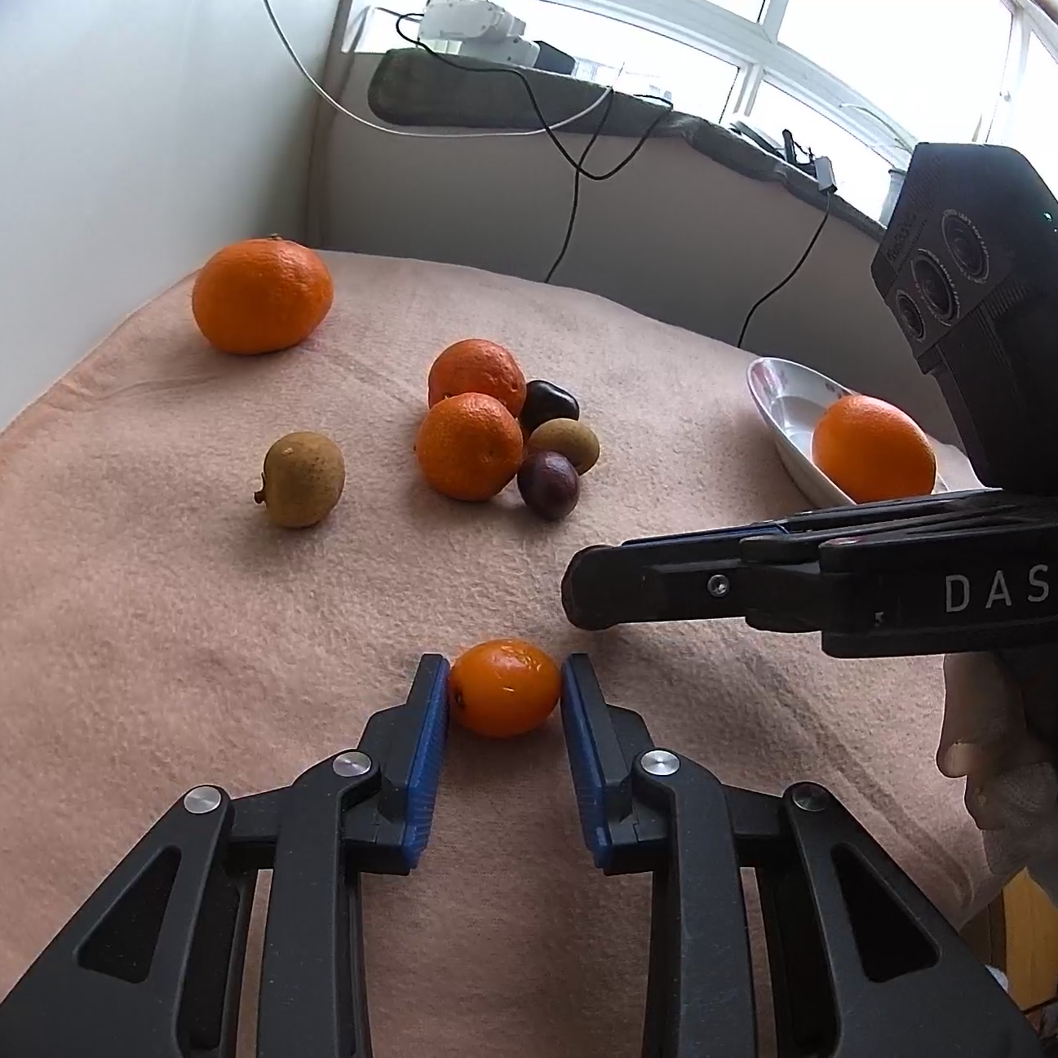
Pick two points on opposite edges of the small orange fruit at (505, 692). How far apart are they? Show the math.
Physical size ≈ 2.4 cm
Endpoints: (505, 639), (505, 739)
Size in pixels = 739 - 639 = 100 px
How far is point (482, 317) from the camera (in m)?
0.282
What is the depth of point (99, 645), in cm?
10.2
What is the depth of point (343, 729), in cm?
11.0
